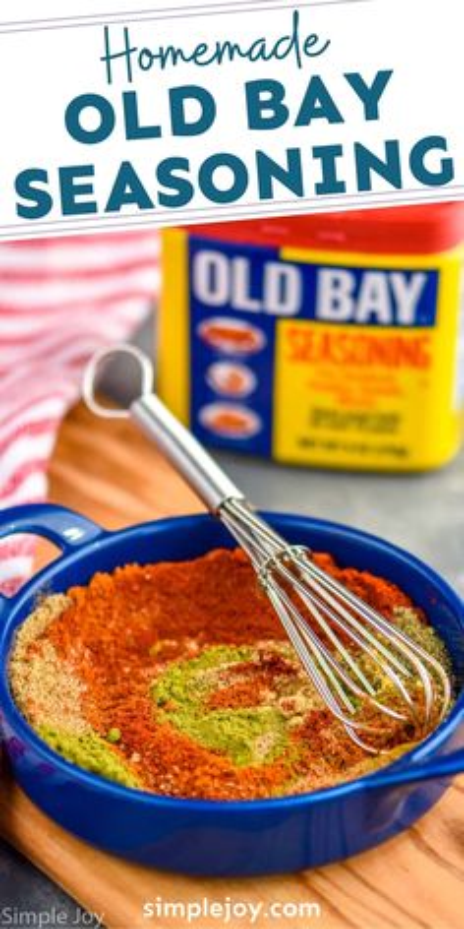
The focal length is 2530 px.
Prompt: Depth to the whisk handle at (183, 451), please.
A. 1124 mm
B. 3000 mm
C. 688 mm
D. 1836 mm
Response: C

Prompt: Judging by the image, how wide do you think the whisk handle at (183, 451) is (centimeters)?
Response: 0.9 cm

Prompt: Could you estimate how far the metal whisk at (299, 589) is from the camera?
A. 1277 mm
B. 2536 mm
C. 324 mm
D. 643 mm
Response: D

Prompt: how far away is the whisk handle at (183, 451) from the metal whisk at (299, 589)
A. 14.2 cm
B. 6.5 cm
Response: B

